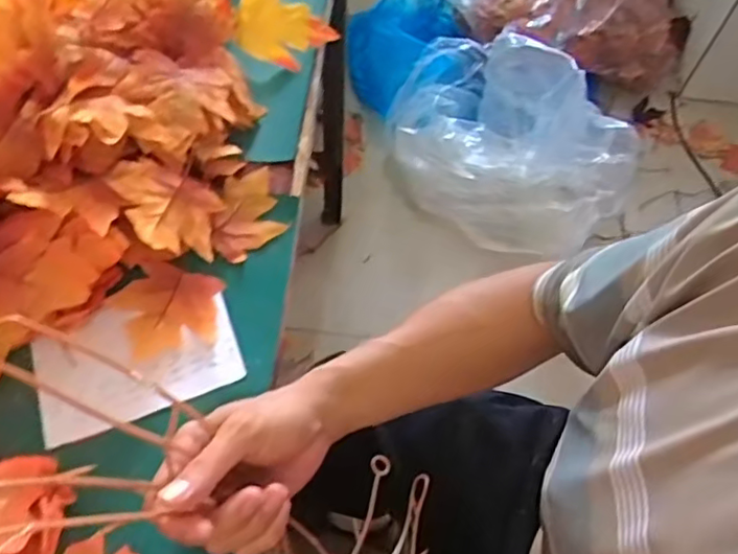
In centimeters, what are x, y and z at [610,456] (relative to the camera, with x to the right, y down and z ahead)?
(11.8, 8.7, 31.4)

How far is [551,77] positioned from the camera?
1220 mm

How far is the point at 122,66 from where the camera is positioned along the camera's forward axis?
1.645 feet

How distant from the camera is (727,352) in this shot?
0.891ft

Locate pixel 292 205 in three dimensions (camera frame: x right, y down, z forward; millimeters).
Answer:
(-64, -59, 535)

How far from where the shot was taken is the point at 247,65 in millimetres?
599

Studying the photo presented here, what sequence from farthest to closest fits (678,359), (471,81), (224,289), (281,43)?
(471,81), (281,43), (224,289), (678,359)

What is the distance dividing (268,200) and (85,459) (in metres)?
0.237

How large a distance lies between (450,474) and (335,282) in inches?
26.62

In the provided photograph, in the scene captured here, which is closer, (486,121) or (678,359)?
(678,359)

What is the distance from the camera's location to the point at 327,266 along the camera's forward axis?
4.266 feet

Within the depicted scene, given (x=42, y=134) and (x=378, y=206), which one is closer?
(x=42, y=134)

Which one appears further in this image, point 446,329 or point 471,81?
point 471,81

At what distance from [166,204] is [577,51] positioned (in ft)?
3.949

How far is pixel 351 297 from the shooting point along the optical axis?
4.258 feet

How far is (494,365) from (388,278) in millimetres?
858

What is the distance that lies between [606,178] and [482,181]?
255 mm

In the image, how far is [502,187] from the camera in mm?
1328

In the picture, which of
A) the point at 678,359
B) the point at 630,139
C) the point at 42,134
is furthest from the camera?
the point at 630,139

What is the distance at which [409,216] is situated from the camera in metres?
1.337

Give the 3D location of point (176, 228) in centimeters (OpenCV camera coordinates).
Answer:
(-14.2, -3.6, 47.5)

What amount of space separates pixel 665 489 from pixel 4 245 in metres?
0.415

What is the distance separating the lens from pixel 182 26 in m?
0.524
